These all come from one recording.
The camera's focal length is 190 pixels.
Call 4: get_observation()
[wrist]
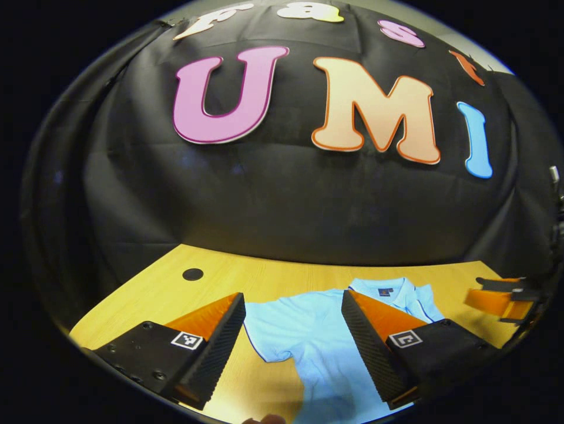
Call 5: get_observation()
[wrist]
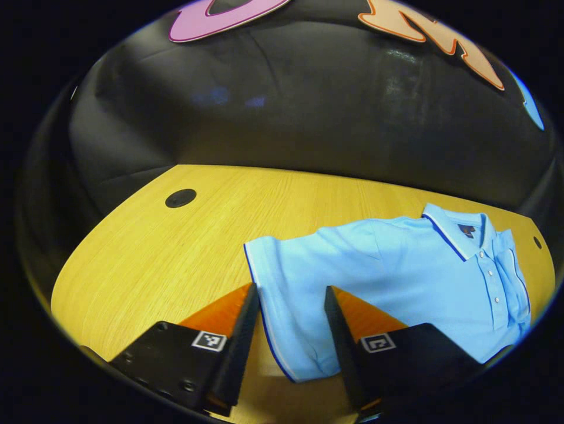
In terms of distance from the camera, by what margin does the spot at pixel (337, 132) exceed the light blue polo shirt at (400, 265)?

Looks like 109 millimeters.

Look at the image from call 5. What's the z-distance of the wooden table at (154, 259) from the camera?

I'd estimate 175 millimeters.

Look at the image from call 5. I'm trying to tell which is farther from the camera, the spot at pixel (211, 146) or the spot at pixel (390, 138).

The spot at pixel (211, 146) is more distant.

